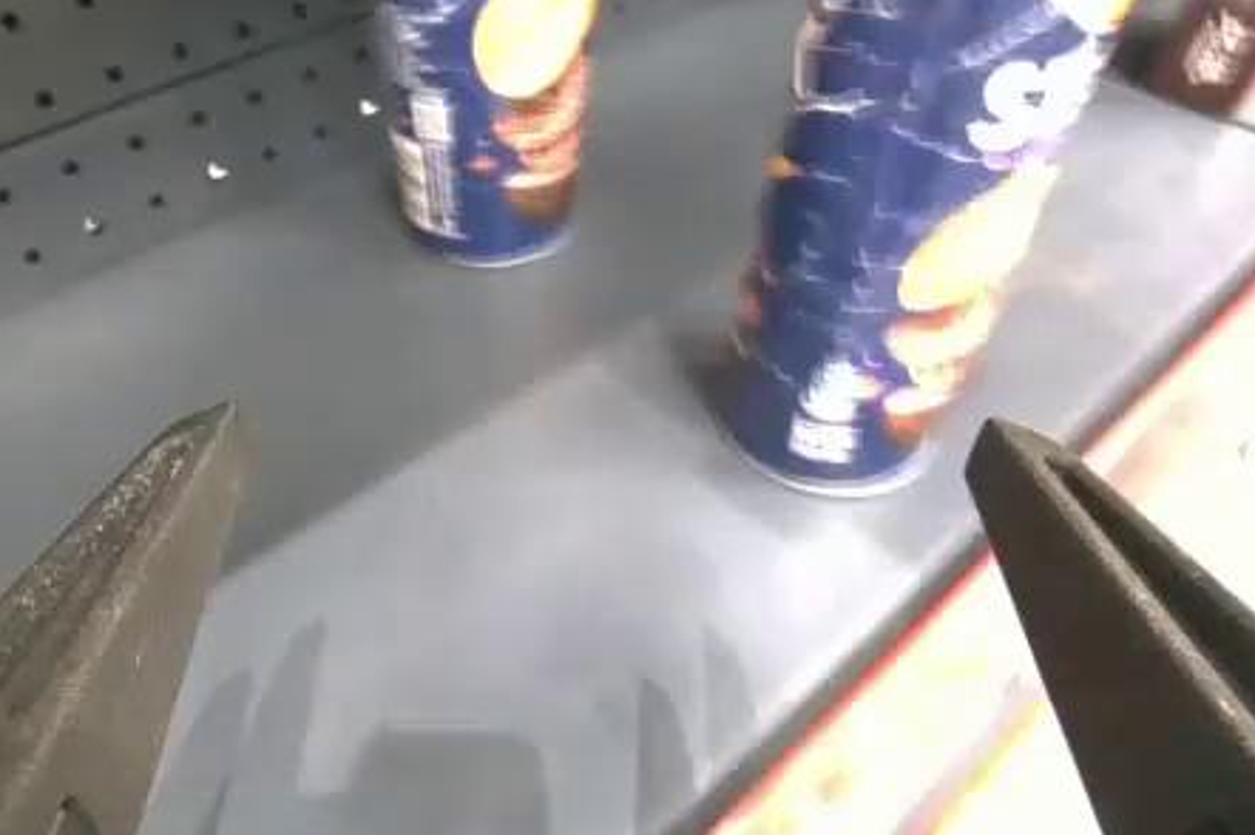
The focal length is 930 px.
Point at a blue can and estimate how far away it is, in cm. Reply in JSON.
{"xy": [486, 32], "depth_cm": 28.6}
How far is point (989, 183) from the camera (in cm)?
20.9
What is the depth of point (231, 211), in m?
0.371
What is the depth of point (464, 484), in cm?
27.6
